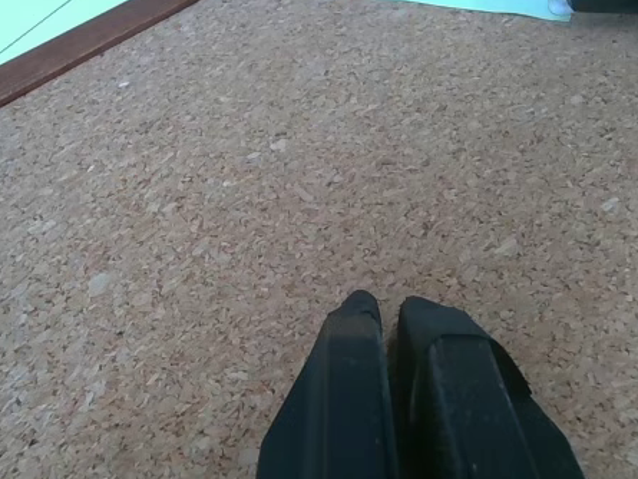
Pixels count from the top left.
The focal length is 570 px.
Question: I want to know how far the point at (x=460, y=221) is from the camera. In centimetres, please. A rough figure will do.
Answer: 12

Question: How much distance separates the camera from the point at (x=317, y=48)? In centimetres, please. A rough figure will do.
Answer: 17

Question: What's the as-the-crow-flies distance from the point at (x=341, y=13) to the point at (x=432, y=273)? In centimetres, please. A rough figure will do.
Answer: 10

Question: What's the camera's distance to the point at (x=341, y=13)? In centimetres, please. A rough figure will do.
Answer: 18

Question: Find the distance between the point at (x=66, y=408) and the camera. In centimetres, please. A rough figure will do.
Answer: 10

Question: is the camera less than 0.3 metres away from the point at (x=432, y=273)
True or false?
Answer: true

